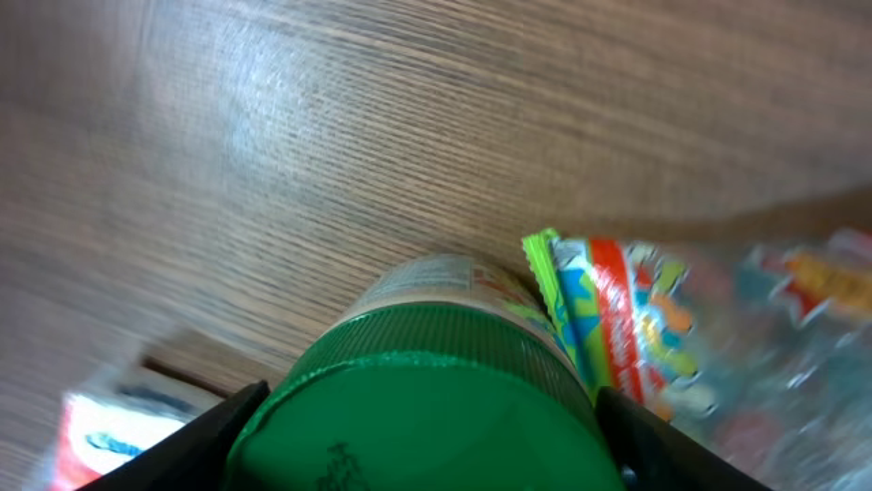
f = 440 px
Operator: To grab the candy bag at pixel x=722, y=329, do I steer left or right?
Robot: Right.
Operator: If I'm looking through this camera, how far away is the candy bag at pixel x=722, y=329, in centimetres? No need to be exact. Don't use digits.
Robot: Eleven centimetres.
